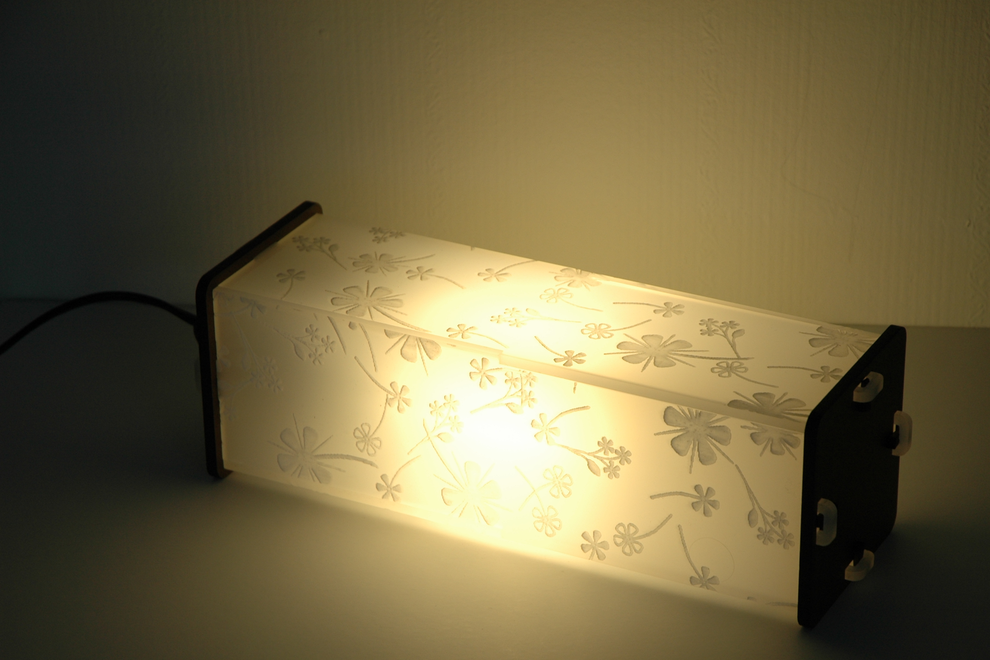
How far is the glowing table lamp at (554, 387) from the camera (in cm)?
156.3
